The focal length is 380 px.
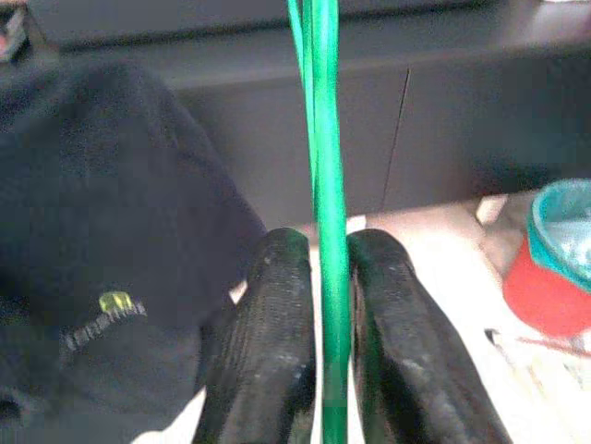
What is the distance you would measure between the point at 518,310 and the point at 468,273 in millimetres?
151

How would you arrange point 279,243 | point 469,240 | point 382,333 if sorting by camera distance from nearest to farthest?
point 382,333 < point 279,243 < point 469,240

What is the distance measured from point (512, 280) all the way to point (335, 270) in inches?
36.59

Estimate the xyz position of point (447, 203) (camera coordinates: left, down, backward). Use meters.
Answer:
(-0.319, -0.039, -0.815)

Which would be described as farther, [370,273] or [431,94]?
[431,94]

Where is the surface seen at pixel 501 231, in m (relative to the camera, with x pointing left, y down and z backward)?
(-0.570, 0.029, -1.062)

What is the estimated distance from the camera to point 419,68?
0.563m

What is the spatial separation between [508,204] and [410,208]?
503 mm

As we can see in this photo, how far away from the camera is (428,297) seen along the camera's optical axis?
6.7 centimetres

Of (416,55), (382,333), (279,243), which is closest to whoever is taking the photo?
(382,333)

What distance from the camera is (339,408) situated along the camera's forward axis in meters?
0.075

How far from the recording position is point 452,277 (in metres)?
0.967

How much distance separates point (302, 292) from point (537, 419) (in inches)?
36.10

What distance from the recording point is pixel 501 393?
0.785m

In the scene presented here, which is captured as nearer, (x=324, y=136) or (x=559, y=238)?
(x=324, y=136)

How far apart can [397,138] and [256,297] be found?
2.087 ft

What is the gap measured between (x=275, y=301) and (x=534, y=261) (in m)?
0.834

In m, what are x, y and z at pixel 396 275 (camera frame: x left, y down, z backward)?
(-0.018, 0.010, -0.070)

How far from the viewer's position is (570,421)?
0.750 meters

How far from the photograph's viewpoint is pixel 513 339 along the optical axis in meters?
0.857

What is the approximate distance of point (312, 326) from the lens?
0.205 ft

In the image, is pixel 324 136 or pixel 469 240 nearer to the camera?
pixel 324 136

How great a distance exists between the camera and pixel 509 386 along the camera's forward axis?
0.795 meters
